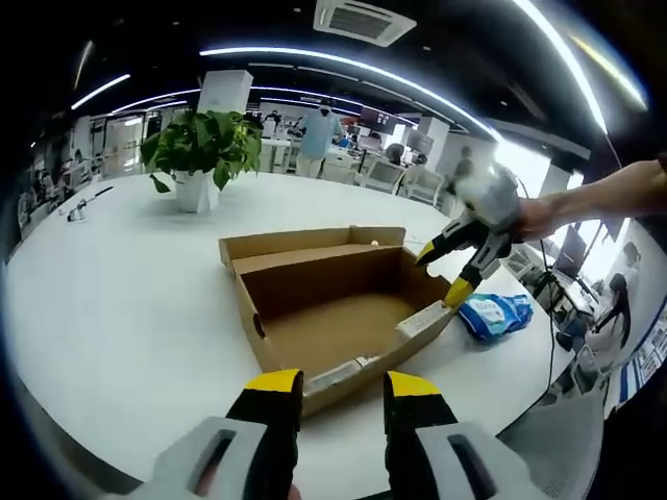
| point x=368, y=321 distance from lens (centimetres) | 33.8 |
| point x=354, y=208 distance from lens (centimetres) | 78.6 |
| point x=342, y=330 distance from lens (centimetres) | 31.1 |
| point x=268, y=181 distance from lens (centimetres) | 85.2 |
